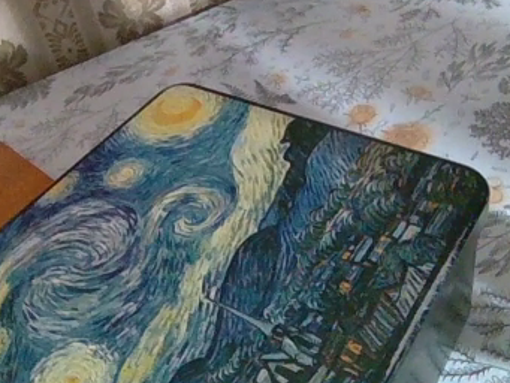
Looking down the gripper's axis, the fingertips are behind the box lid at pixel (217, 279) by 10.1cm.
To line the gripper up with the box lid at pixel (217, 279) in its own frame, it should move 0.4cm left and 8.0cm down.
